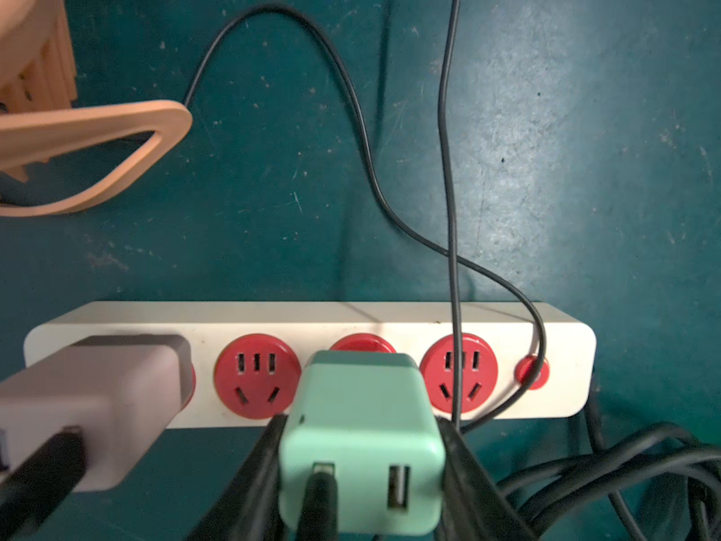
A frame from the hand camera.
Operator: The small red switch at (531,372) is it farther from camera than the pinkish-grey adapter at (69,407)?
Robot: yes
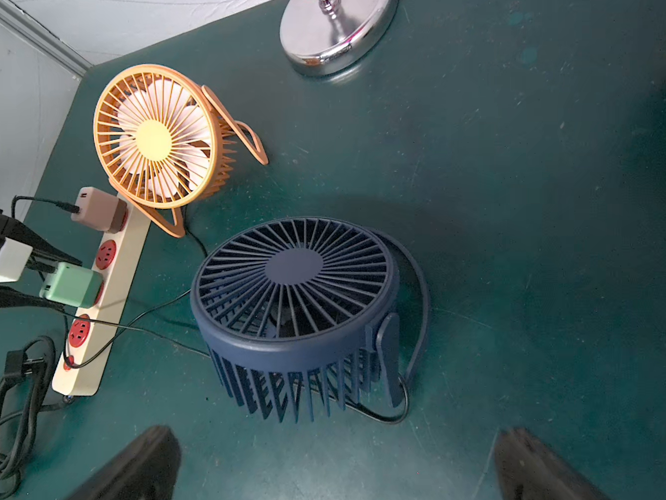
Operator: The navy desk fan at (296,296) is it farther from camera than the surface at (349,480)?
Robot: no
